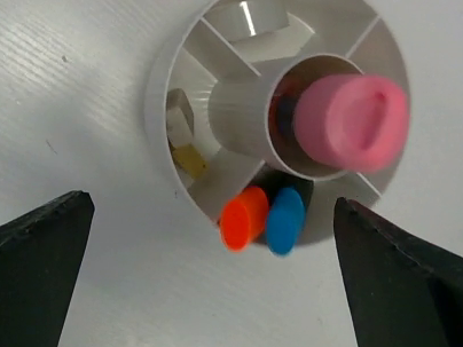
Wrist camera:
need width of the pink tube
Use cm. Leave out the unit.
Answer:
5.0
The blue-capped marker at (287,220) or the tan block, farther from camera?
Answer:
tan block
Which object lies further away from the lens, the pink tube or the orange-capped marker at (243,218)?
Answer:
orange-capped marker
